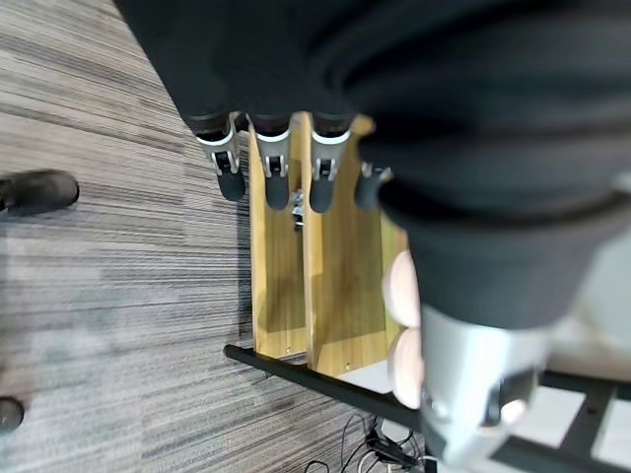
### closer to camera: the point at (x=376, y=161) or the point at (x=344, y=197)?
point at (x=376, y=161)

### How far away does the point at (x=171, y=435) sit from the point where this was shot? [mm] Number only.
594

### Distance between the point at (x=60, y=78) and the point at (x=168, y=296) please
[mm] Number only.
419

### At what distance from the camera does the point at (x=230, y=62) appear? [mm] Number only.
65

### How long would a straight line from the point at (x=376, y=161) to the point at (x=534, y=434) be? [mm] Number only.
331

### From the camera's point of view, is the point at (x=60, y=78) or the point at (x=534, y=434) farther away?
point at (x=60, y=78)

### Say the depth of the point at (x=168, y=296). [mm] Number only.
611

### Based on this photo, what's the distance between the point at (x=230, y=62) and the point at (x=171, y=435)? [mm] Number only.
709

